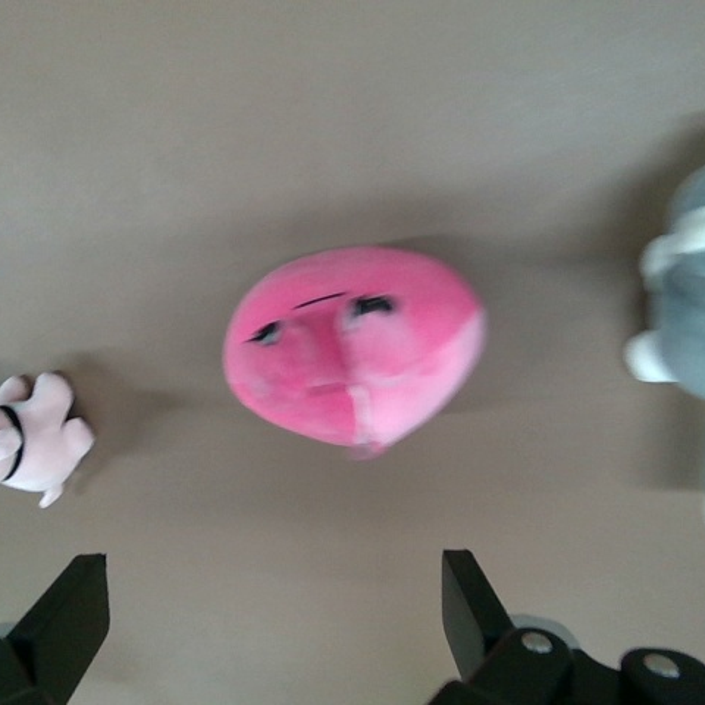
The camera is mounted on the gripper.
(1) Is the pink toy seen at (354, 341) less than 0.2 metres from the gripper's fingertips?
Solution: Yes.
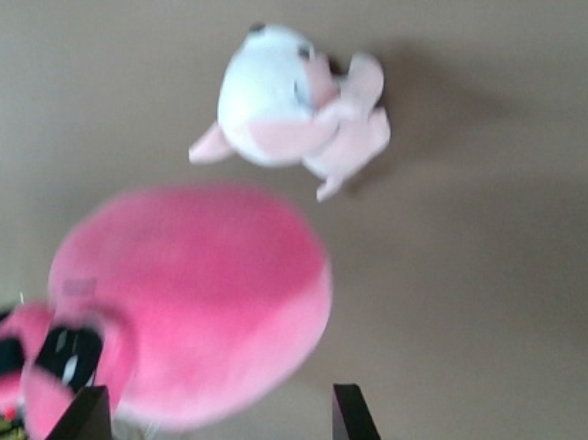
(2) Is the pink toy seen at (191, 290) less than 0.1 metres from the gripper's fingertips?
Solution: No.
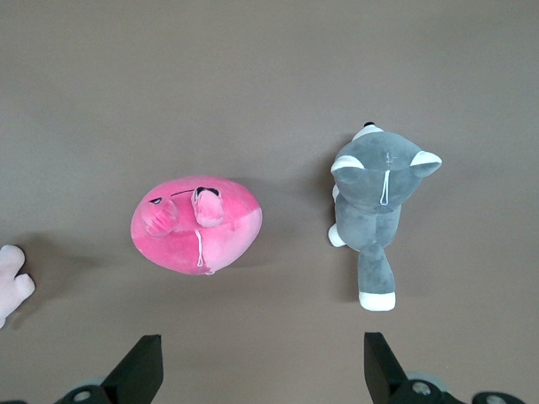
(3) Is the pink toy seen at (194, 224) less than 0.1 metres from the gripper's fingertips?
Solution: No.
